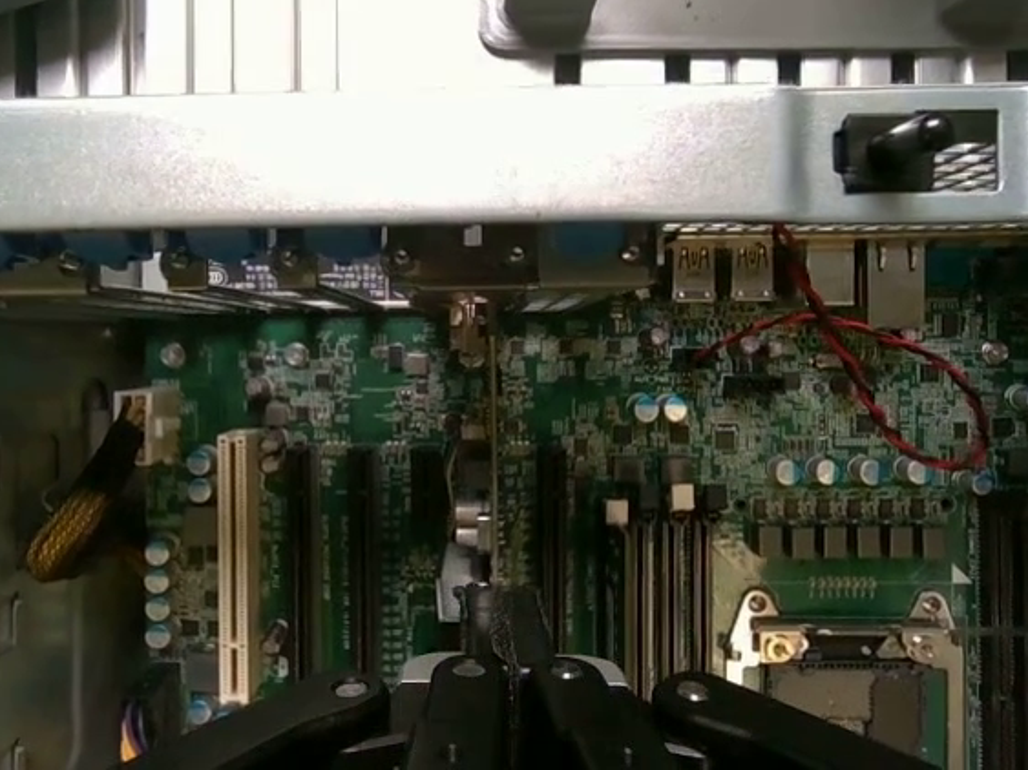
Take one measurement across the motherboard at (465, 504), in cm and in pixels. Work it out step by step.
Physical size ≈ 28.5 cm
Edge pixels: (147, 502), (1009, 509)
Apparent size = sqrt((1009 - 147)^2 + (509 - 502)^2) = 862 px
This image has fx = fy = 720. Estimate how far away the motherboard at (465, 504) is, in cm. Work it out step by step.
Depth = focal length * physical size / apparent size = 720 * 28.5 / 862 = 23.8 cm
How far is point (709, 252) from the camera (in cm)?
22.1
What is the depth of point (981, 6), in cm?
24.0
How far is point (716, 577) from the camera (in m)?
0.237
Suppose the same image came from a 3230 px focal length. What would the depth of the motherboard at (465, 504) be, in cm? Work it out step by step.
Depth = focal length * physical size / apparent size = 3230 * 28.5 / 862 = 106.8 cm
